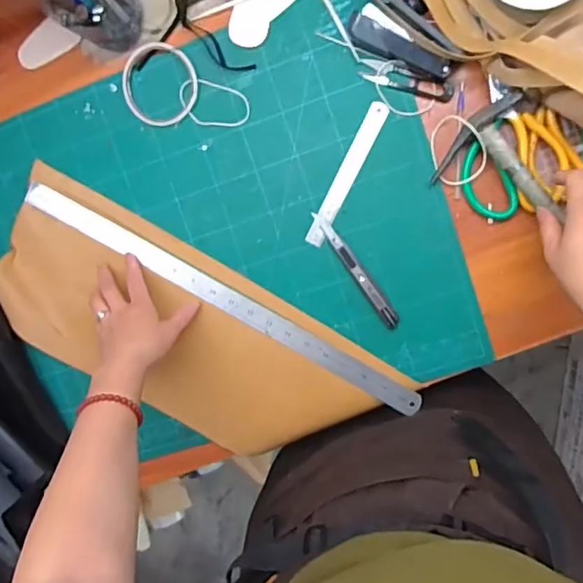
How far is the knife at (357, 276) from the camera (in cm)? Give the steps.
Edges: (313, 212), (396, 327)
Real size across the line of sight ~ 16.1 cm
Size in pixels = sqrt((396 - 313)**2 + (327 - 212)**2) = 142 px
Focal length ~ 560 px
Depth = focal length * real size / size in pixels = 560 * 16.1 / 142 = 63.5 cm
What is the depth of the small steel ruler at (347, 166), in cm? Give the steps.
Edges: (383, 103), (309, 243)
Real size across the line of sight ~ 17.8 cm
Size in pixels = sqrt((383 - 309)**2 + (243 - 103)**2) = 158 px
Depth = focal length * real size / size in pixels = 560 * 17.8 / 158 = 63.1 cm
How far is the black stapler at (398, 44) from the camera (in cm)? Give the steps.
Edges: (348, 23), (448, 78)
Real size across the line of sight ~ 12.0 cm
Size in pixels = sqrt((448 - 348)**2 + (78 - 23)**2) = 114 px
Depth = focal length * real size / size in pixels = 560 * 12.0 / 114 = 58.9 cm
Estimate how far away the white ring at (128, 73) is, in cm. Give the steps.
Edges: (160, 42), (160, 127)
Real size across the line of sight ~ 9.7 cm
Size in pixels = 127 - 42 = 85 px
Depth = focal length * real size / size in pixels = 560 * 9.7 / 85 = 63.9 cm
